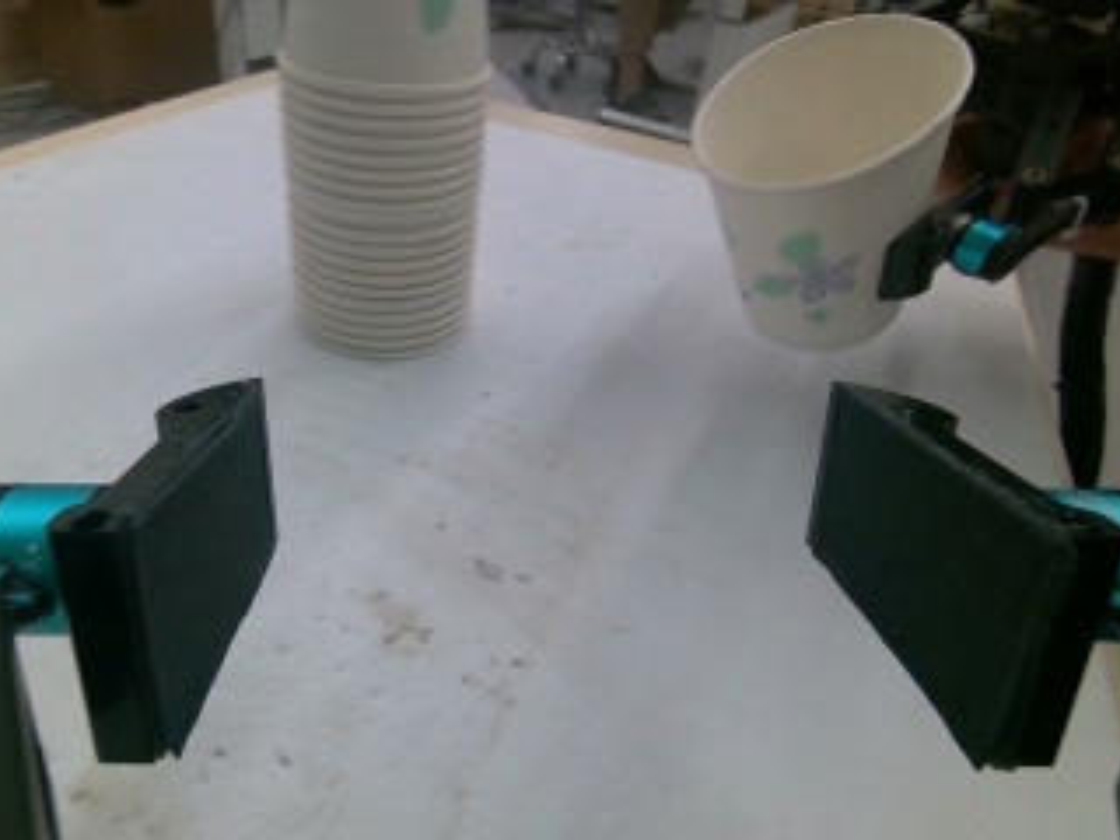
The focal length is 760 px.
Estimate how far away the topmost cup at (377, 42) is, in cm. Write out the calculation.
Actual span ~ 6.4 cm
Endpoints: (285, 42), (484, 42)
Span in pixels = 484 - 285 = 199 px
Distance = focal length * actual span / span in pixels = 760 * 6.4 / 199 = 24.4 cm
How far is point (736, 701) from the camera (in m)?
0.187
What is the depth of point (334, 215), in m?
0.261
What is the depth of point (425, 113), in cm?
24.2
